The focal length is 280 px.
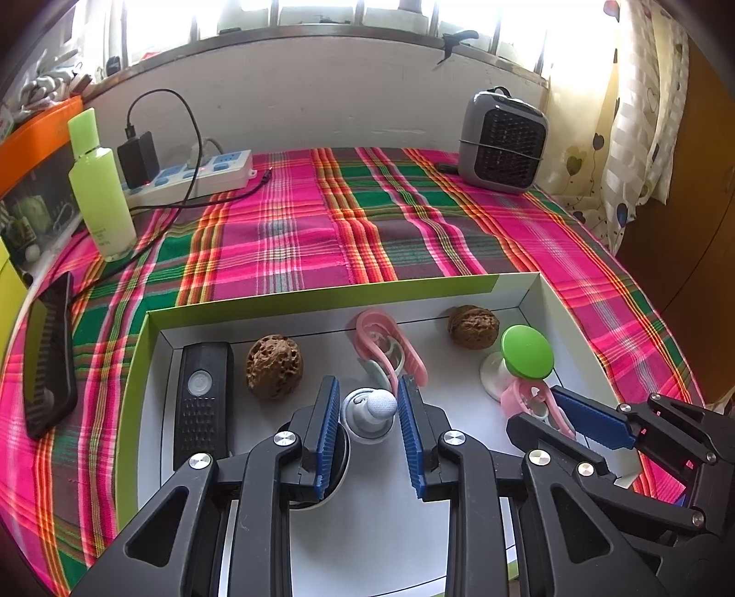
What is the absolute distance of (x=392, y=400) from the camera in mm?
104

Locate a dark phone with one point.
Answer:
(51, 354)

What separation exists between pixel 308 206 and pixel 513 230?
0.212m

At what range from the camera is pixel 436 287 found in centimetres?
15.0

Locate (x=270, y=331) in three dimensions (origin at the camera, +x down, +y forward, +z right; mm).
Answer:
(10, 147, -52)

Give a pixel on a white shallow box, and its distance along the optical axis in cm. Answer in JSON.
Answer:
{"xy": [533, 287], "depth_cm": 16.8}

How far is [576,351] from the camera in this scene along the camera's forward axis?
13.5cm

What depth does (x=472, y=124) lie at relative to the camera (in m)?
0.267

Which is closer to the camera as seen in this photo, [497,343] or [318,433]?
[318,433]

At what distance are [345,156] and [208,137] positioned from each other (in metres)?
0.257

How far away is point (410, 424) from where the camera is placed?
0.283ft

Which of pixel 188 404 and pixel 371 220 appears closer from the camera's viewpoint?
pixel 188 404

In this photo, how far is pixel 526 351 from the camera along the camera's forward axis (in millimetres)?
125

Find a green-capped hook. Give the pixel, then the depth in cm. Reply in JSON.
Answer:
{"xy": [526, 352], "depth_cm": 12.5}

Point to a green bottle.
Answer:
(99,193)

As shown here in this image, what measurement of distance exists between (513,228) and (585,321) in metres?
0.130

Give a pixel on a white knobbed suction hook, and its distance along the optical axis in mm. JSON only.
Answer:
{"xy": [372, 407], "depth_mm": 103}

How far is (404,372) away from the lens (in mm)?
141

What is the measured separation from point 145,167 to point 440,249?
1.161ft

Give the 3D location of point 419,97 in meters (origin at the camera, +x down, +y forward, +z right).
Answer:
(-0.393, 0.403, 0.096)

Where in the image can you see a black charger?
[139, 160]

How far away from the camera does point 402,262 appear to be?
208mm
